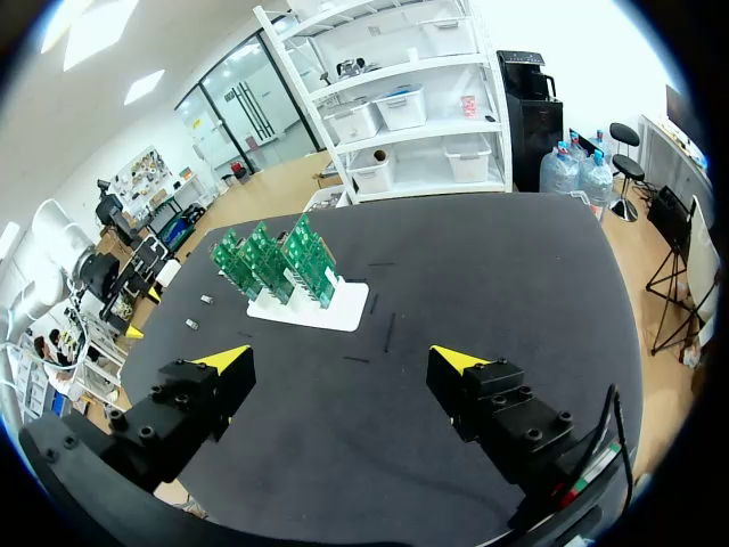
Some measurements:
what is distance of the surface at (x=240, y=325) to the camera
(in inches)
about 16.2 in
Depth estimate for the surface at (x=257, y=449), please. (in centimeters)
about 23.5 cm
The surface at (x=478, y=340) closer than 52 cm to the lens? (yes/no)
yes
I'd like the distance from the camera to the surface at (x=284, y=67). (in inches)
about 97.0 in
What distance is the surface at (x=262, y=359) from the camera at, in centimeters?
about 34.0 cm
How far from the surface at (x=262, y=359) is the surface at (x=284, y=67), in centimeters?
about 370.4 cm
